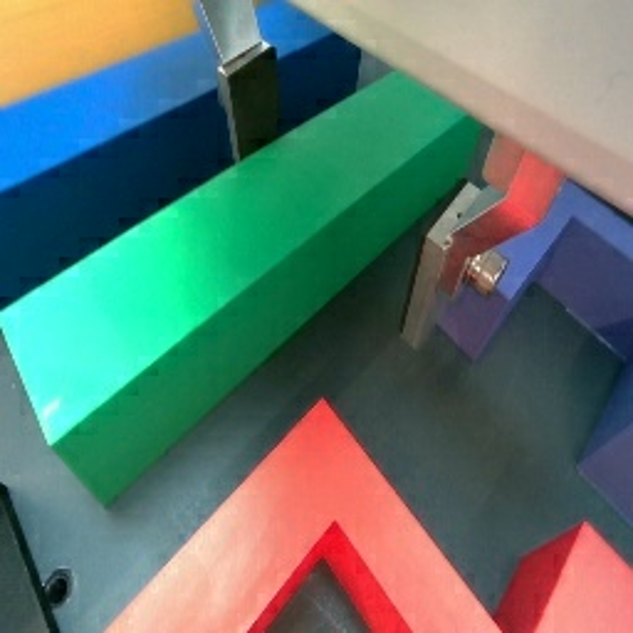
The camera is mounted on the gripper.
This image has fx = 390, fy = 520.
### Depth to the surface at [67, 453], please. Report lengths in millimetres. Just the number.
94

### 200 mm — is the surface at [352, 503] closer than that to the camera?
yes

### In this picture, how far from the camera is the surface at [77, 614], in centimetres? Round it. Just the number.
10

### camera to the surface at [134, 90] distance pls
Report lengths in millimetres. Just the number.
155

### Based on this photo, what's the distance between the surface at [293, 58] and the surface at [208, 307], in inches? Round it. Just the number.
5

